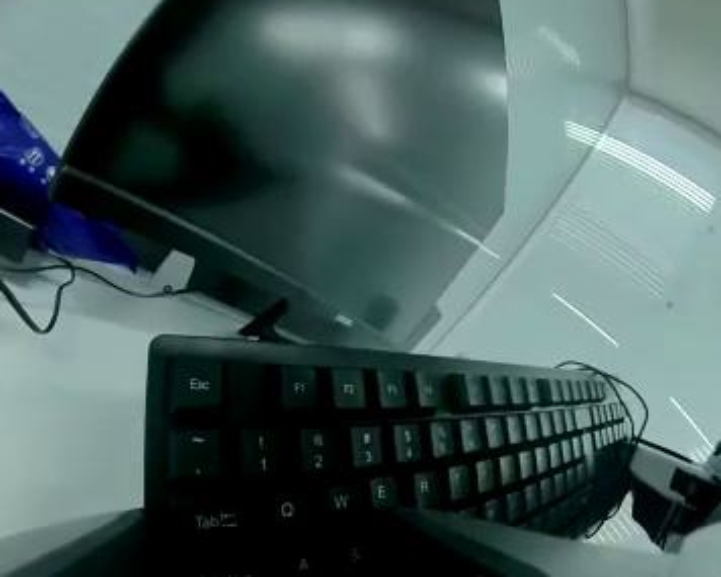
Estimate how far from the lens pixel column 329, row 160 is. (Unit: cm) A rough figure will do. 21
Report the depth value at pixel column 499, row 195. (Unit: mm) 554
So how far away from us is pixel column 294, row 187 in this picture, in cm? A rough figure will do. 20
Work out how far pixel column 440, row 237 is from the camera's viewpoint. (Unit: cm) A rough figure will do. 45
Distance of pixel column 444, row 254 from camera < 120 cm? yep
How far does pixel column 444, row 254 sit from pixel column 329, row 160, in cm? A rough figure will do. 33
